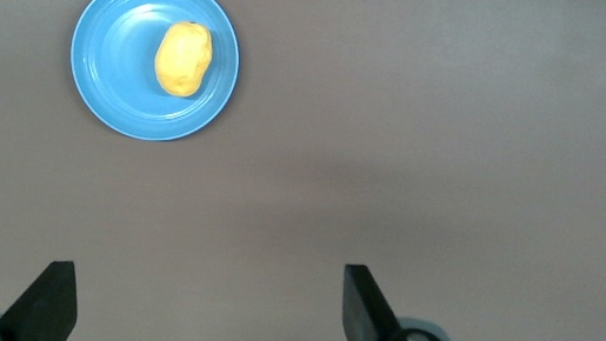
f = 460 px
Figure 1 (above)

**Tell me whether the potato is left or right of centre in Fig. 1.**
Left.

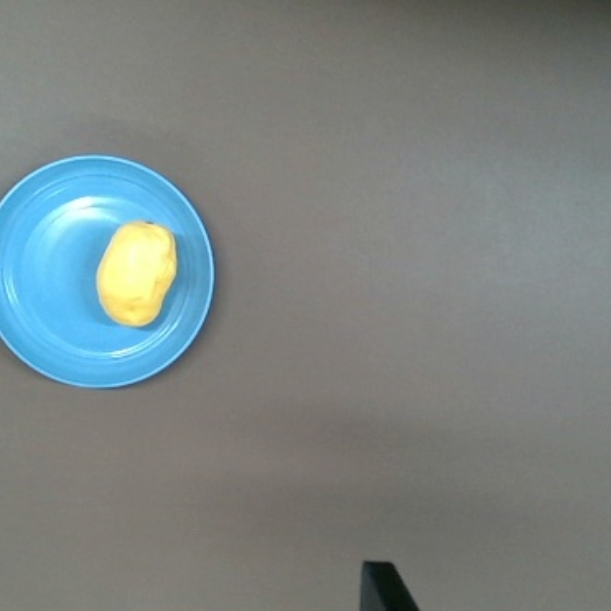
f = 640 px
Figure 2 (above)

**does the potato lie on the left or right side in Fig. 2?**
Left.

